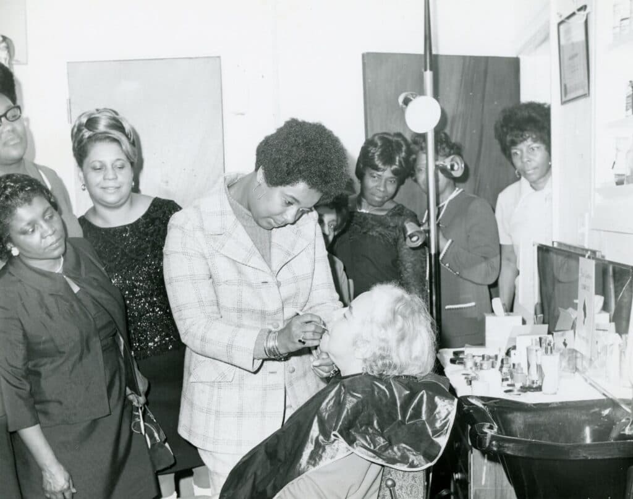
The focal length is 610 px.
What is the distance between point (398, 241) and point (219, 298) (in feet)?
3.73

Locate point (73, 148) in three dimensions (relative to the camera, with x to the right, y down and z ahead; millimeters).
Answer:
(-905, -376, 2273)

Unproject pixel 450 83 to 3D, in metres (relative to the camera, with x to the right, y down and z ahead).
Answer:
(0.61, -0.75, 2.77)

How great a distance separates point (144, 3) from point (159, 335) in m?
1.36

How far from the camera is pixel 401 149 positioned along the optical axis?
2719 mm

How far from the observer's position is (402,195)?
9.07ft

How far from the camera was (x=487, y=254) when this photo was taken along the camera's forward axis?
108 inches

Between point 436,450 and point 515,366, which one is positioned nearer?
point 436,450

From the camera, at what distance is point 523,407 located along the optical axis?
170 cm

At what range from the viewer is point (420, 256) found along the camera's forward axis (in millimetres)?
2666

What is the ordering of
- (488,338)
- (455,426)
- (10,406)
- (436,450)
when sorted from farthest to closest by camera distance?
(488,338) > (455,426) > (10,406) > (436,450)

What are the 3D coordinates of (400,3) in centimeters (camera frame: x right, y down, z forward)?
(37, -109, 269)

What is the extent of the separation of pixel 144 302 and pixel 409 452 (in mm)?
1146

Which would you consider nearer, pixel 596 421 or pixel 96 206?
pixel 596 421

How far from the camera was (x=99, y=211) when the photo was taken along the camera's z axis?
7.31 feet

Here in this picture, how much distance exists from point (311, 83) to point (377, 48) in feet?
1.09

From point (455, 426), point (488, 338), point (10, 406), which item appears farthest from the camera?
point (488, 338)

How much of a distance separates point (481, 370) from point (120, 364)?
122 cm

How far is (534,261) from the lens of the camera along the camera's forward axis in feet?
8.46

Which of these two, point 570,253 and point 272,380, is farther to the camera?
point 570,253

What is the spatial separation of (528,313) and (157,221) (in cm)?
158

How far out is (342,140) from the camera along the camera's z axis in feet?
9.02

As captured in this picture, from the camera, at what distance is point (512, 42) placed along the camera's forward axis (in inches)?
108
